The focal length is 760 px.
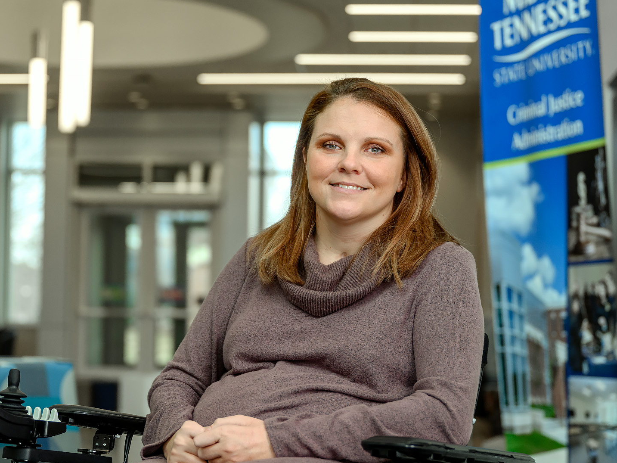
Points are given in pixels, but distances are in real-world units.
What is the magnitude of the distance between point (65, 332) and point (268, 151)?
4116mm

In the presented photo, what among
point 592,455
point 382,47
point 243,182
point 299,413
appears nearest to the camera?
point 299,413

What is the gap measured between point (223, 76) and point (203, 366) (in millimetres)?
7763

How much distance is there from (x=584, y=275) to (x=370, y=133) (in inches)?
69.8

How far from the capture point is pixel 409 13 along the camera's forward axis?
273 inches

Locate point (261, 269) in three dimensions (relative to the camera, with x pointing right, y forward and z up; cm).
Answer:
(-11, 169, -9)

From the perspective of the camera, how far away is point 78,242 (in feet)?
36.6

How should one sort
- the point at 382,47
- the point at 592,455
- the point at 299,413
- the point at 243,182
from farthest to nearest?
the point at 243,182 > the point at 382,47 > the point at 592,455 > the point at 299,413

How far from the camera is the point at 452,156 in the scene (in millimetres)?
11608

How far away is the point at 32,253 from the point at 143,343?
267 centimetres

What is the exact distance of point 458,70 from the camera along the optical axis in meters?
8.81

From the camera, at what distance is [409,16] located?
7029mm

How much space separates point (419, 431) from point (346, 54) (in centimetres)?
724

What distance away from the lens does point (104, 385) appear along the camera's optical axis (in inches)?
424

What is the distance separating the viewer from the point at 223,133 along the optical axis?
11.0 meters

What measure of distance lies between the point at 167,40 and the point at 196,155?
2.95 m

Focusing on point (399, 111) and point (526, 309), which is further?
point (526, 309)

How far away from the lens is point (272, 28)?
7.26 meters

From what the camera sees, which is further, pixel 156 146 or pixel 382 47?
pixel 156 146

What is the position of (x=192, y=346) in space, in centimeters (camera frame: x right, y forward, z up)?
(-26, 172, -26)

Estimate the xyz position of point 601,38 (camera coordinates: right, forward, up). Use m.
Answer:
(1.79, 4.72, 1.18)

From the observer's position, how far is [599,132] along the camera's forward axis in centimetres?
304

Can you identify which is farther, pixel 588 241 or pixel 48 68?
pixel 48 68
